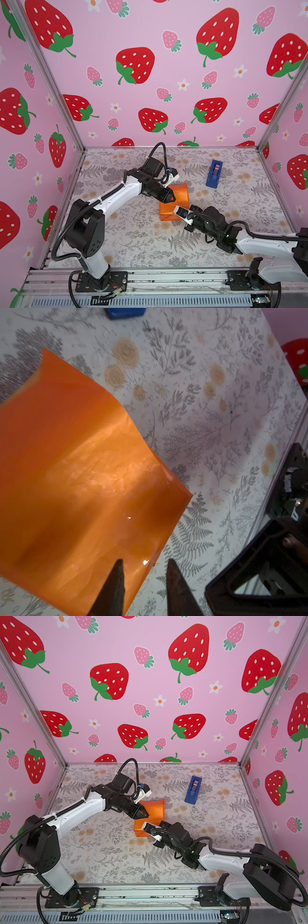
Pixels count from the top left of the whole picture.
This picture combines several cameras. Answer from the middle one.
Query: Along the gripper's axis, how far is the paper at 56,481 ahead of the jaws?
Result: Close to 48 millimeters.
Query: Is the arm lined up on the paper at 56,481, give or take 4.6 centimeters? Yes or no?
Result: No
